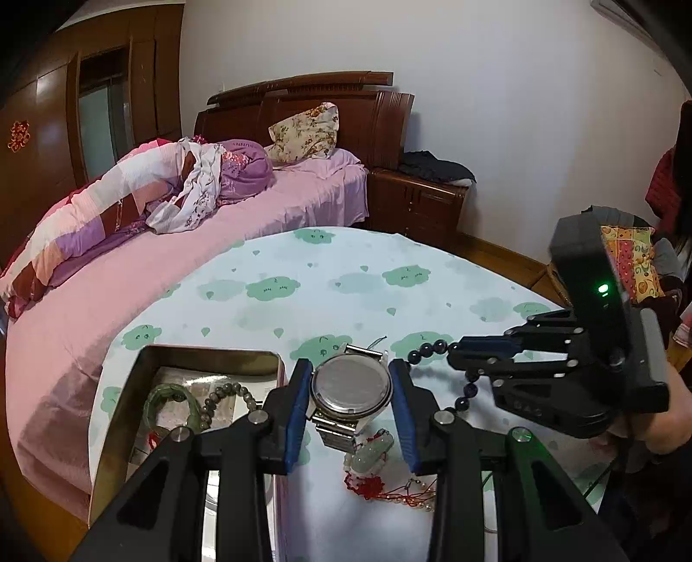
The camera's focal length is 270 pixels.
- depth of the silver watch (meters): 0.10
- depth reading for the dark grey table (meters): not in the image
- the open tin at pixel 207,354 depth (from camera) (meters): 0.22
